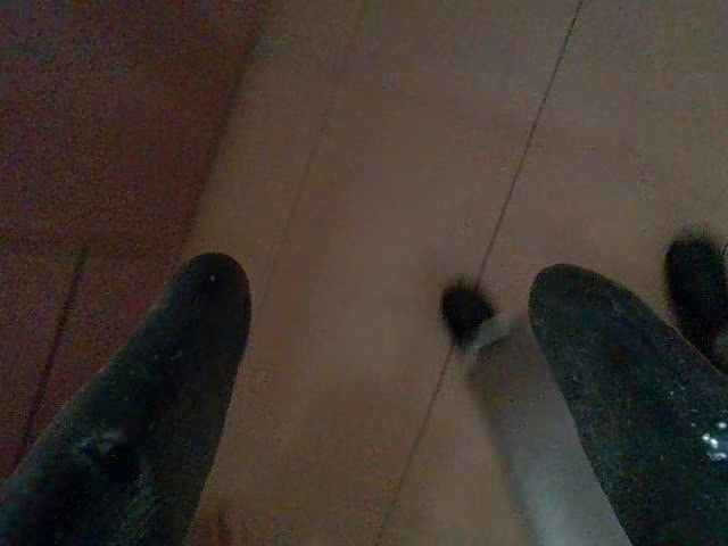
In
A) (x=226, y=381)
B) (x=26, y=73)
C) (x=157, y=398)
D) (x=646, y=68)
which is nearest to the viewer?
(x=157, y=398)

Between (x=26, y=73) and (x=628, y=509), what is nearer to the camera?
(x=628, y=509)

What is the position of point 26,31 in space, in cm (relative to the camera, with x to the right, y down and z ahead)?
(-25.7, -18.3, 34.6)

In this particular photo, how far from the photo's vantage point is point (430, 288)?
66.7 centimetres

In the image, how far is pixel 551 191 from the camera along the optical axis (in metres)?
0.633

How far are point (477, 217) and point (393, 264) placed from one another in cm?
13.7

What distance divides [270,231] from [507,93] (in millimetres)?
400

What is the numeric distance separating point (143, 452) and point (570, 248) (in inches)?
25.61

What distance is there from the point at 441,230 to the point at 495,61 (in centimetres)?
24.5

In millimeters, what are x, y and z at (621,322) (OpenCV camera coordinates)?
(41, 8, 74)

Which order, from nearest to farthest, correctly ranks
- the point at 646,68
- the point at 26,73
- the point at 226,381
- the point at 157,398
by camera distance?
1. the point at 157,398
2. the point at 226,381
3. the point at 26,73
4. the point at 646,68

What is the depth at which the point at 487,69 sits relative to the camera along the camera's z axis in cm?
64.3

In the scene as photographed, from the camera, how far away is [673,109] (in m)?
0.601

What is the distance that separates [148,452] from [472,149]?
647mm

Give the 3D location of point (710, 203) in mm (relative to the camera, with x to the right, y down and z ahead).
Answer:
(446, -93, 600)

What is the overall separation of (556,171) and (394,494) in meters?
0.518

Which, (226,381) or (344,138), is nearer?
(226,381)

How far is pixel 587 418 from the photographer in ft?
0.272

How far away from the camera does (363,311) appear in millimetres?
687

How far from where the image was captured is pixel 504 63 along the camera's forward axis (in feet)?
2.094

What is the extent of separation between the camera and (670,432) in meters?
0.063

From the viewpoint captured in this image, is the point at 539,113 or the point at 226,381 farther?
the point at 539,113

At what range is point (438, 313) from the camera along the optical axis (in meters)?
0.664
